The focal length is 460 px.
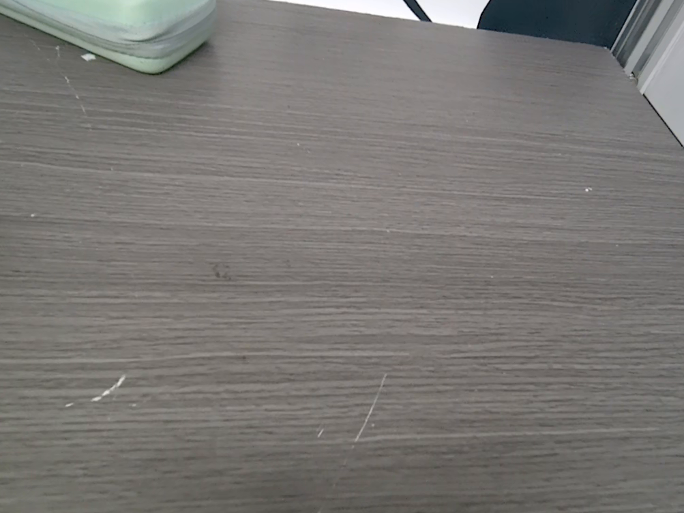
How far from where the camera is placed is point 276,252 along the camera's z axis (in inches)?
8.26

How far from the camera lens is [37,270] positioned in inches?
7.47

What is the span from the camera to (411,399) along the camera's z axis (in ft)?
0.56

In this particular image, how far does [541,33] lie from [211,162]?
0.34 meters

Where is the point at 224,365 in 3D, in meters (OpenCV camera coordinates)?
(-0.043, 0.038, 0.172)

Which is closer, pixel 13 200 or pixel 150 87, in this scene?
pixel 13 200

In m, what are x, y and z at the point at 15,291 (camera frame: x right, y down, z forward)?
(-0.123, 0.013, 0.183)

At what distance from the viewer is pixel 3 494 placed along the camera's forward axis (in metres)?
0.14

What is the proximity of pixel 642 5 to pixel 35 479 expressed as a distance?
20.40 inches

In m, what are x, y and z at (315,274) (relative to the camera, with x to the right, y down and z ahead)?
(-0.011, 0.008, 0.204)

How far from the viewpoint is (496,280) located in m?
0.22

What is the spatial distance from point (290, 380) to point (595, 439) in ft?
0.40

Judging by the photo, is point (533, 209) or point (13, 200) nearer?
point (13, 200)

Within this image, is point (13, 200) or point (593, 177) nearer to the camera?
point (13, 200)

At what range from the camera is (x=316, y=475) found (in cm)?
15.1

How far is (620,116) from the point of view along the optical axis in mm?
337

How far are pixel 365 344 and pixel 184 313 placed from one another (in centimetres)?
7.2

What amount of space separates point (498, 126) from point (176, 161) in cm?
20.3

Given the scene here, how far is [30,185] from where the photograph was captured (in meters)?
0.22

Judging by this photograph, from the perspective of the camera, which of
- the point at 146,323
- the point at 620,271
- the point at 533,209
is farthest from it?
the point at 533,209

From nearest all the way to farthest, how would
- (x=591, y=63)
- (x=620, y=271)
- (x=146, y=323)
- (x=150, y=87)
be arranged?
(x=146, y=323)
(x=620, y=271)
(x=150, y=87)
(x=591, y=63)

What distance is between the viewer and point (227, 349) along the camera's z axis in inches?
6.93

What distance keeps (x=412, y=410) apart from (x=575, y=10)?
401mm
